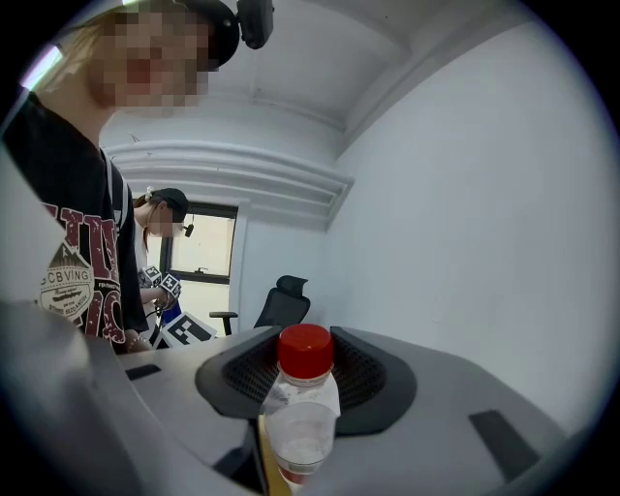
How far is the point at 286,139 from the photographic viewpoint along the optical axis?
1.543 meters

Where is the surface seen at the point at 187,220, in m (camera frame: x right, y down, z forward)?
(-1.442, -0.385, 1.445)

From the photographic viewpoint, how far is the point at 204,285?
1513 mm

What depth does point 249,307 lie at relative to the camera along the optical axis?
1490 millimetres

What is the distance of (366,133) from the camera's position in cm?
112.4

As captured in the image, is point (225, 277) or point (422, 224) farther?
point (225, 277)

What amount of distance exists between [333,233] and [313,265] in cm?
44.3

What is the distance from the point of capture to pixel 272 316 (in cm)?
125.0

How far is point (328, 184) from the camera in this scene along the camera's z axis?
1.428 meters

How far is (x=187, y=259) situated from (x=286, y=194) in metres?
1.410

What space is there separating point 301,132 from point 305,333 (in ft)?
7.280

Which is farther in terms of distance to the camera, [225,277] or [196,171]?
[225,277]

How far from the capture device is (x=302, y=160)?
110.9 cm

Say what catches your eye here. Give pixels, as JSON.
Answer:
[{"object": "bottle", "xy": [301, 407]}]

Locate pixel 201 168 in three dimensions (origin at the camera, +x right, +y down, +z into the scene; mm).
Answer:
(-1043, -831, 1139)

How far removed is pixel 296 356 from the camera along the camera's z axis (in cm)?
7.5

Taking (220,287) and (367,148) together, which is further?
(220,287)

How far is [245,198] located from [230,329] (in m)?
1.307
